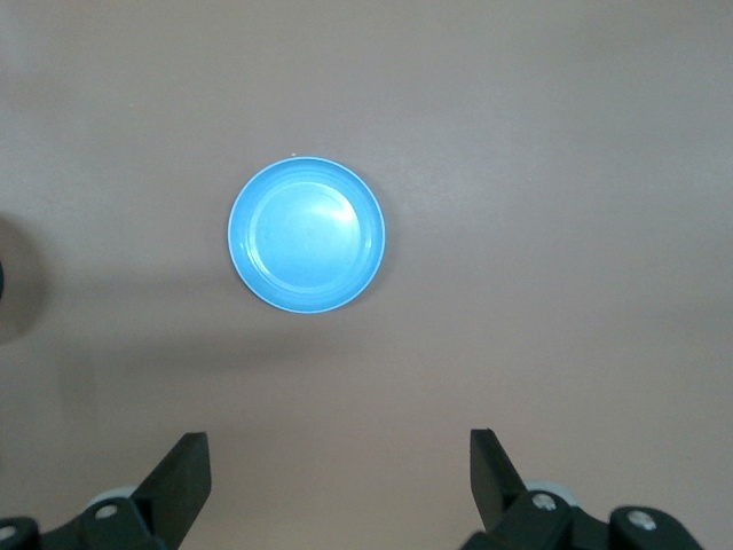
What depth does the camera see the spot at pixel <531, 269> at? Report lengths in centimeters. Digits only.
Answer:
60.4
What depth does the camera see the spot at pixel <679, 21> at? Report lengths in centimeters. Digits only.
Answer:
57.4
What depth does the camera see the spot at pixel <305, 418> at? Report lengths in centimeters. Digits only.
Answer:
60.9
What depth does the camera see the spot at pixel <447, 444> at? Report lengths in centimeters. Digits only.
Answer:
62.5
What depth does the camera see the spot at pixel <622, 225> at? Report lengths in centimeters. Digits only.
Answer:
60.3
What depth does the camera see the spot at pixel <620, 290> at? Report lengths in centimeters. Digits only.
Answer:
61.4
